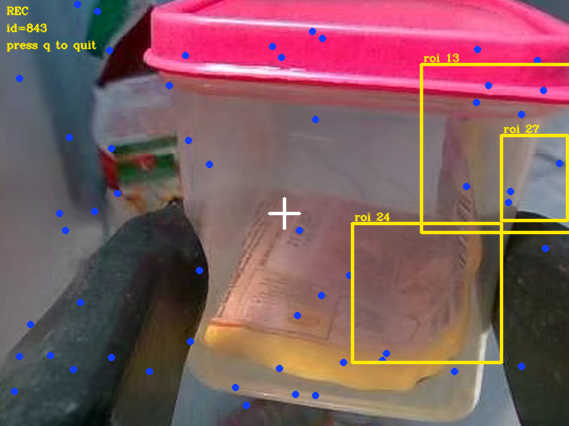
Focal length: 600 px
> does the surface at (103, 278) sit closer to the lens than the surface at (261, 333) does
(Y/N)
Y
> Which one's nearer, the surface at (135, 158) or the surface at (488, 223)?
the surface at (488, 223)
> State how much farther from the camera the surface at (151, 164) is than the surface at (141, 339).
17.0 centimeters
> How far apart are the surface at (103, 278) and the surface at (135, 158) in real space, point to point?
16.6 centimeters
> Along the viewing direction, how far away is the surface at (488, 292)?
9.8 centimeters
